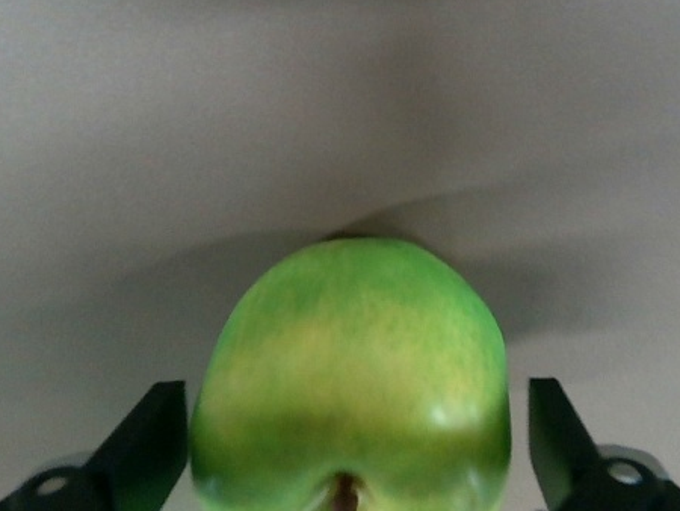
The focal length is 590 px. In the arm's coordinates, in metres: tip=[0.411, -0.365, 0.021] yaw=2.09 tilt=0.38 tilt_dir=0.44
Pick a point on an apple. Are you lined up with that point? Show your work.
Apple: at (351, 416)
Where the gripper would land: (364, 324)
Offset right in the picture ≈ 0.002 m
Offset up in the picture ≈ 0.032 m (as if seen from straight overhead; perspective puts the point's pixel below the landing spot)
Picture right, in the arm's axes = (cos(yaw), sin(yaw)) = (cos(2.09), sin(2.09)) = (-0.496, 0.868)
Picture up, in the arm's axes = (-sin(yaw), cos(yaw)) = (-0.868, -0.496)
Move = offset right × picture right + offset up × picture up = 0.002 × (-0.496, 0.868) + 0.032 × (-0.868, -0.496) = (-0.029, -0.014) m
Target = tip + move = (0.411, -0.365) + (-0.029, -0.014) = (0.382, -0.379) m
Length of the move = √((-0.029)² + (-0.014)²) = 0.032 m
Lined up (within 0.02 m)? 0.032 ≥ 0.02, so no
